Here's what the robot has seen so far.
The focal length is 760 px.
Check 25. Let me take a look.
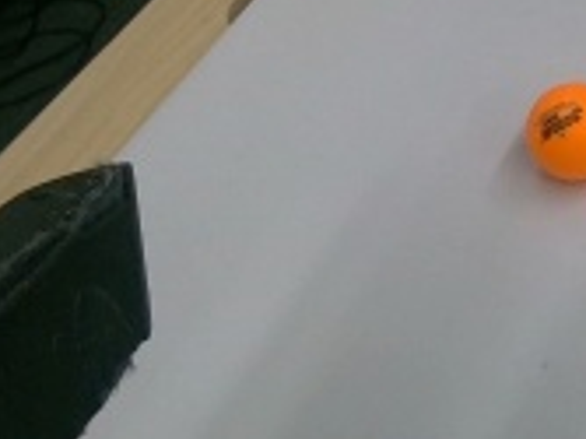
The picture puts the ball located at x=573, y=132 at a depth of 28.1 centimeters.
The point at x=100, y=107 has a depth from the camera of 47.4 centimeters.
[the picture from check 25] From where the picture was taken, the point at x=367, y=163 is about 35.7 centimeters away.
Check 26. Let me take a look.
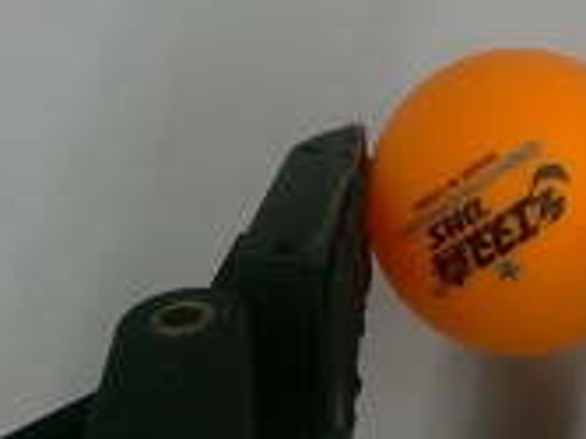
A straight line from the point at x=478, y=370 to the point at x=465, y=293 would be 6.6 centimeters long.
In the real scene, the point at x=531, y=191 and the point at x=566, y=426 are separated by 7.4 centimeters, point to point.
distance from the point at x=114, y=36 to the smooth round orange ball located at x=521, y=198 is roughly 13.0 centimeters
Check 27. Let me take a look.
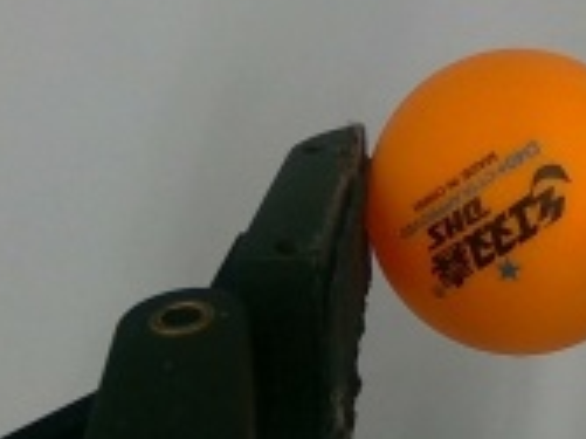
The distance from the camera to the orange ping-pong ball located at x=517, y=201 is 7.3 centimeters.
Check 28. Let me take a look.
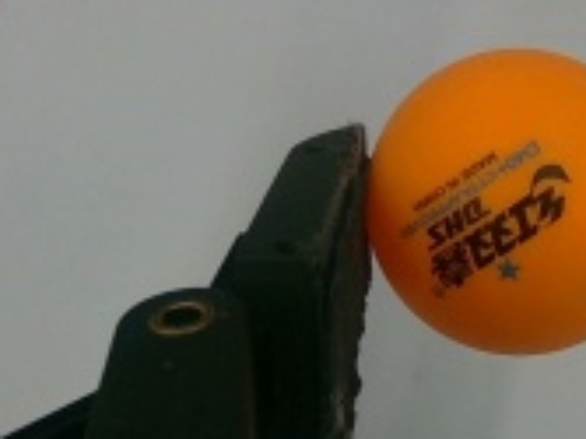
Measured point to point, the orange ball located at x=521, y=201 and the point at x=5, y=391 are 27.9 centimeters apart.
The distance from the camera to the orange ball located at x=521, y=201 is 7.4 centimeters.
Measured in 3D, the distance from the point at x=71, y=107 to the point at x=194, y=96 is 5.8 centimeters.
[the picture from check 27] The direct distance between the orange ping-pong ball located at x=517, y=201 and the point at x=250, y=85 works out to 17.1 centimeters.
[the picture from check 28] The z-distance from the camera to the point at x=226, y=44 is 33.9 centimeters.
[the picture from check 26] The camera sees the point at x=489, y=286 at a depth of 7.5 centimeters.
